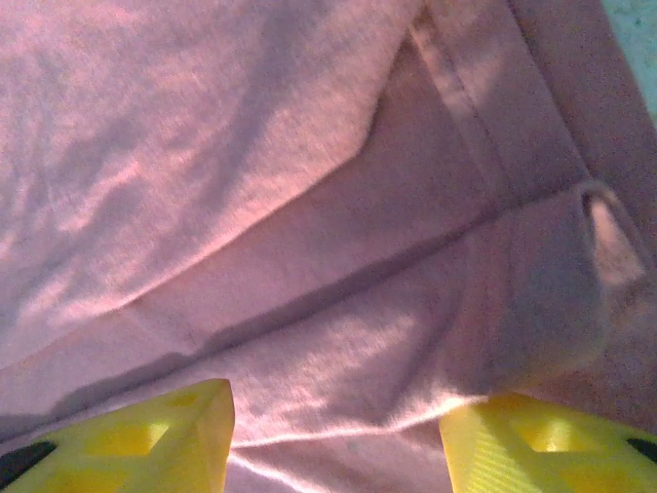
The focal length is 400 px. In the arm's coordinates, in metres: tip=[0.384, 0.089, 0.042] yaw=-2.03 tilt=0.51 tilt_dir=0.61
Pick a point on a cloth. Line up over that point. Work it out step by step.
Cloth: at (365, 211)
Spot straight below the gripper: (370, 358)
Error right in the image ≈ -0.004 m
Error up in the image ≈ 0.040 m
Image right, in the arm's axes = (cos(yaw), sin(yaw)) = (cos(-2.03), sin(-2.03)) = (-0.443, -0.896)
Image up, in the arm's axes = (-sin(yaw), cos(yaw)) = (0.896, -0.443)
Move = error right * image right + error up * image up = -0.004 * (-0.443, -0.896) + 0.040 * (0.896, -0.443) = (0.038, -0.014) m
Target = tip + move = (0.384, 0.089) + (0.038, -0.014) = (0.422, 0.075) m
Length of the move = sqrt(0.038^2 + (-0.014)^2) = 0.040 m
Lined up before moving (within 0.02 m)? 0.040 >= 0.02, so no
